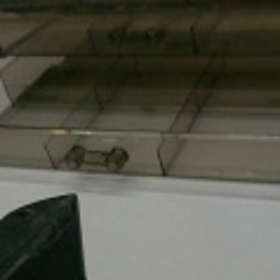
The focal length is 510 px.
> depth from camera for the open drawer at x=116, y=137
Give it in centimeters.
Roughly 28.9 centimeters
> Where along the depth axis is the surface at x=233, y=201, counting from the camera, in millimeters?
Roughly 262 millimeters
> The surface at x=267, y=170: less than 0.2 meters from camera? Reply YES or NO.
NO
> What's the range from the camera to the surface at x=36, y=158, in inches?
Roughly 12.8 inches
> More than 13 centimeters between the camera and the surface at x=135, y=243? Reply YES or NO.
YES
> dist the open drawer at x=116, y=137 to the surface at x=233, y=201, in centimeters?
Roughly 7.4 centimeters
